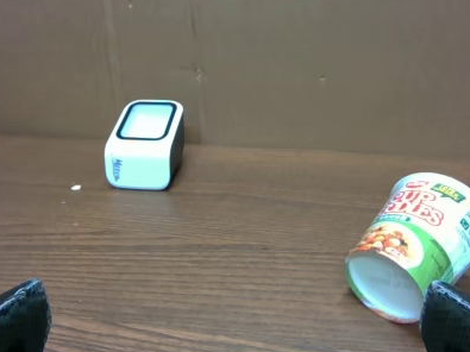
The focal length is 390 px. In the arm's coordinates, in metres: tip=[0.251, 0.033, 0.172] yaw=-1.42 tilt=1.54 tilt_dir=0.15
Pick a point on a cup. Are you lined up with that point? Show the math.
Cup: at (433, 232)
Where the gripper would land if it went straight down: below the picture
Offset right in the picture ≈ 0.153 m
Offset up in the picture ≈ 0.174 m
Picture right, in the arm's axes = (cos(yaw), sin(yaw)) = (cos(-1.42), sin(-1.42)) = (0.150, -0.989)
Picture up, in the arm's axes = (-sin(yaw), cos(yaw)) = (0.989, 0.150)
Move = offset right × picture right + offset up × picture up = 0.153 × (0.150, -0.989) + 0.174 × (0.989, 0.150) = (0.195, -0.125) m
Target = tip + move = (0.251, 0.033) + (0.195, -0.125) = (0.446, -0.092) m
Length of the move = √(0.195² + (-0.125)²) = 0.232 m
Lined up (within 0.02 m)? 0.232 ≥ 0.02, so no
